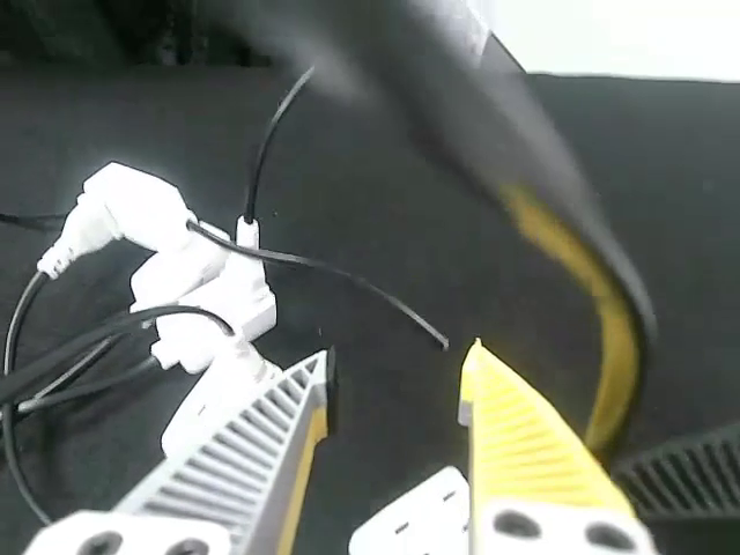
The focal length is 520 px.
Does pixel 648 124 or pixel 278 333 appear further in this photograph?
pixel 648 124

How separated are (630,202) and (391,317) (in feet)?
0.687

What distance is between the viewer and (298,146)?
359mm

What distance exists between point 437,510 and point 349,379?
0.071 m

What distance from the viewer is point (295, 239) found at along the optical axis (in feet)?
0.992

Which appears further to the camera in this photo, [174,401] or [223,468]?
[174,401]

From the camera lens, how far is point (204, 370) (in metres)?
0.240

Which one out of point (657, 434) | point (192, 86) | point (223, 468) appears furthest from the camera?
point (192, 86)

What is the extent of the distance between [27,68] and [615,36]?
0.745 meters

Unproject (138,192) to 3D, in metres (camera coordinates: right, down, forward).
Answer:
(-0.099, -0.036, 0.238)

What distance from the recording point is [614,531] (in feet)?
0.233

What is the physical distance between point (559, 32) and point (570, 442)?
91.2 cm

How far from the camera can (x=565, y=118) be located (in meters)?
0.430

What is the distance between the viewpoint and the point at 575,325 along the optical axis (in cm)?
29.0

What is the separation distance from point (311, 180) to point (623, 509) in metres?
0.286

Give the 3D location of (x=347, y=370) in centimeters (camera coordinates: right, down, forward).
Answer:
(-0.5, 4.7, 25.1)

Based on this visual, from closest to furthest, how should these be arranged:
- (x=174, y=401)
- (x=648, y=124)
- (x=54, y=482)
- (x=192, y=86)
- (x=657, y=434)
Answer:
(x=54, y=482)
(x=174, y=401)
(x=657, y=434)
(x=192, y=86)
(x=648, y=124)

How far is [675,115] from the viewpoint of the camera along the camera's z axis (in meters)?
0.459

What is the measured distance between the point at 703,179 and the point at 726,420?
21.3 cm

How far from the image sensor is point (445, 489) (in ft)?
0.666

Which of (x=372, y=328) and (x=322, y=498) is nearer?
(x=322, y=498)

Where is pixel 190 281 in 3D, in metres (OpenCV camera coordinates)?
(-0.078, 0.005, 0.245)

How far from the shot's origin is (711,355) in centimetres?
29.1
